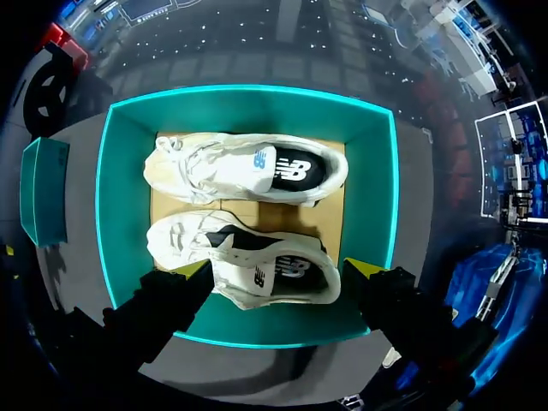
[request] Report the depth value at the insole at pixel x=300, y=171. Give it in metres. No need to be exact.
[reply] 0.23 metres.
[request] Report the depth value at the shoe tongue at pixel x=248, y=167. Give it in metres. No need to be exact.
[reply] 0.22 metres.
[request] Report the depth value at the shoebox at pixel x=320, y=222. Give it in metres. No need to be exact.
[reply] 0.30 metres.
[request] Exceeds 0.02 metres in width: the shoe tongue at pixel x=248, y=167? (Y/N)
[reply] Y.
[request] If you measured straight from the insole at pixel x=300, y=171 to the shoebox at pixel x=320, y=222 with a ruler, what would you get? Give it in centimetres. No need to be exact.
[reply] 12 centimetres.
